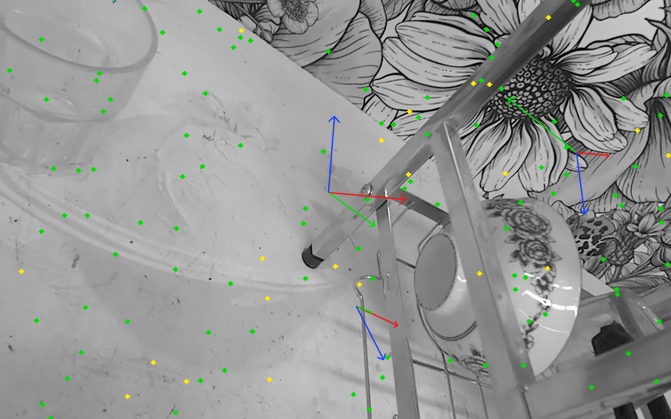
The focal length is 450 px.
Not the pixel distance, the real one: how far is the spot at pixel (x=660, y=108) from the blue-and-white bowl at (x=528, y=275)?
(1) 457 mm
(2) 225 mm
(1)
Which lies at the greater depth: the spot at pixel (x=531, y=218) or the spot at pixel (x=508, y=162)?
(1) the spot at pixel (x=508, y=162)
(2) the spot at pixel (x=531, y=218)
(1)
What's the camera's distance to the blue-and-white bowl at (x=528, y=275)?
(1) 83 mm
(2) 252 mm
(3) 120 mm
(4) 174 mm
(2)
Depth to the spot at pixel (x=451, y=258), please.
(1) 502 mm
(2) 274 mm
(2)
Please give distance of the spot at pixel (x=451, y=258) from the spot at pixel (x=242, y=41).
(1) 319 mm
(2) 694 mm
(1)
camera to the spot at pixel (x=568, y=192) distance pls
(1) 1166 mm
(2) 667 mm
(2)
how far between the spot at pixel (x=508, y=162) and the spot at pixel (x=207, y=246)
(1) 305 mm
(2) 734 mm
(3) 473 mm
(3)
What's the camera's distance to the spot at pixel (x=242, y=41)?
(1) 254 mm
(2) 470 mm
(2)
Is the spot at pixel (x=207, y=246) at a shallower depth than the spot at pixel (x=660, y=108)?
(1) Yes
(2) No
(1)
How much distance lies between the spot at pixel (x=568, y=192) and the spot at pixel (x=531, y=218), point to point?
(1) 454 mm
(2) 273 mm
(1)
